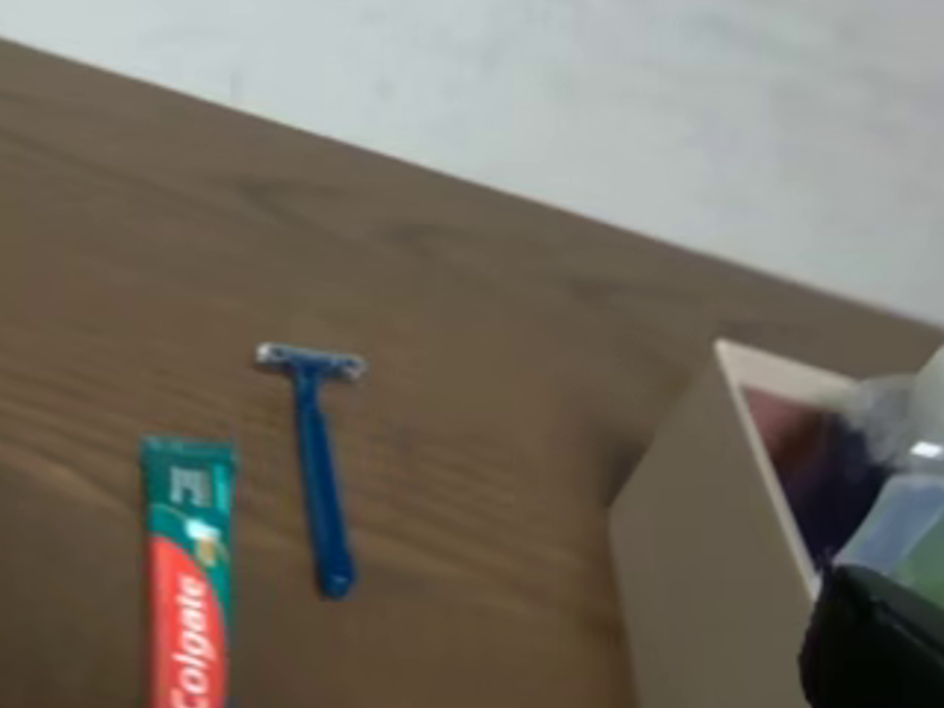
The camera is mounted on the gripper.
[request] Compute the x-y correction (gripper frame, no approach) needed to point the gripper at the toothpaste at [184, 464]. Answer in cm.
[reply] 5.0cm left, then 12.7cm down
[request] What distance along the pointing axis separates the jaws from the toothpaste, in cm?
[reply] 19.6cm
